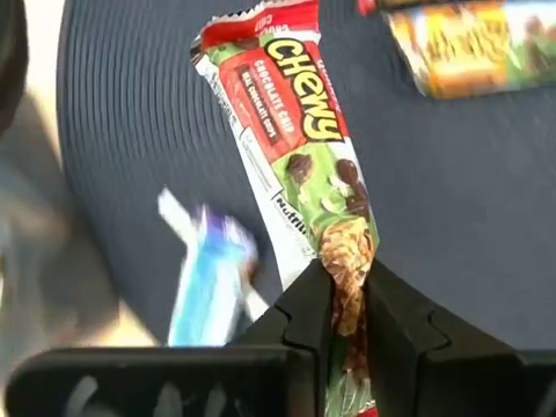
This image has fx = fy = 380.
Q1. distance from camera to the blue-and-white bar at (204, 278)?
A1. roughly 19.3 cm

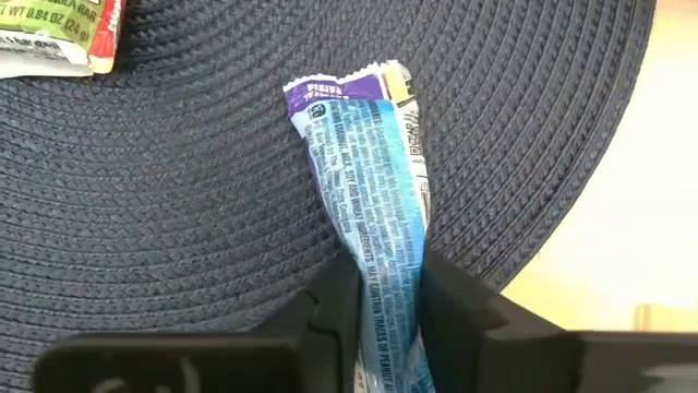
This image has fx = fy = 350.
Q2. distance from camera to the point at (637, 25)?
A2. roughly 12.3 cm

